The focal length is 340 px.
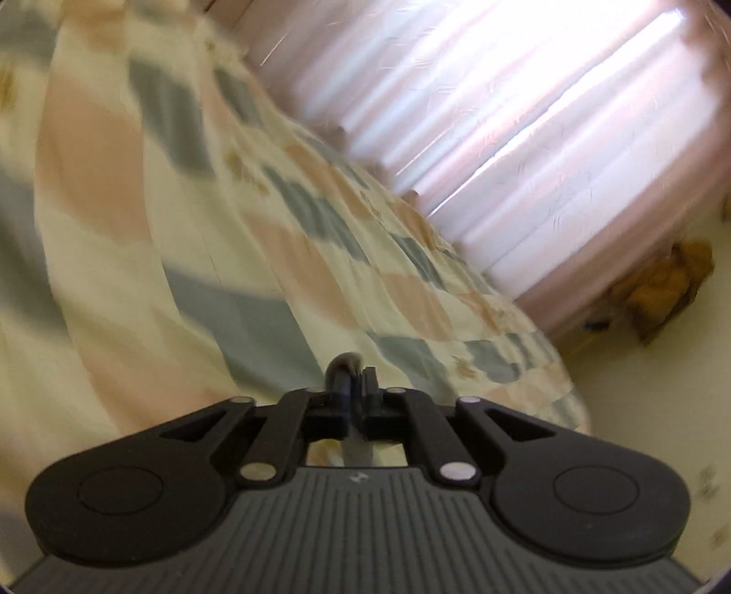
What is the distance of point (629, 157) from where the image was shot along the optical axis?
3.759 ft

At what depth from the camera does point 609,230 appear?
56.15 inches

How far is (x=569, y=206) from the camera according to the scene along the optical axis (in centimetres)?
136.3

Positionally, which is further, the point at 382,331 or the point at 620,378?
the point at 620,378

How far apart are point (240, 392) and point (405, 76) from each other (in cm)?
129.3

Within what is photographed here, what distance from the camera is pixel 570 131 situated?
1.137 metres

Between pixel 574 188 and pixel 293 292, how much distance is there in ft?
4.955

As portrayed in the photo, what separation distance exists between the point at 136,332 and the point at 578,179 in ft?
5.490

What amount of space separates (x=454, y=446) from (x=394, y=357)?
350mm

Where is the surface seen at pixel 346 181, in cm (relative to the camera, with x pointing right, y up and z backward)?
(-2.5, 20.7, -62.2)

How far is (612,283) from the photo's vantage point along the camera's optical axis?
1511mm

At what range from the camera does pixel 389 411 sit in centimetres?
9.9

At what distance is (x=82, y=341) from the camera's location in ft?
0.496

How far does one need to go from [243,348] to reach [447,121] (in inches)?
50.51

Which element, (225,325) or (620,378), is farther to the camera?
(620,378)

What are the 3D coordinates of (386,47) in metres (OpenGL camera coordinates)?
(0.101, 0.925, -1.048)

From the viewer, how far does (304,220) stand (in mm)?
435

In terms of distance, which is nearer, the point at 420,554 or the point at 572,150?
the point at 420,554

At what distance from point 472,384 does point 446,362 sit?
0.070m

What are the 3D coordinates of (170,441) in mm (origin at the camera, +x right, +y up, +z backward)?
(-43, -34, -63)

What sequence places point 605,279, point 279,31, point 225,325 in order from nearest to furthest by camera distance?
point 225,325, point 279,31, point 605,279

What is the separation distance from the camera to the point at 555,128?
1.142 meters

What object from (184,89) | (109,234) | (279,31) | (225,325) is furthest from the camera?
(279,31)
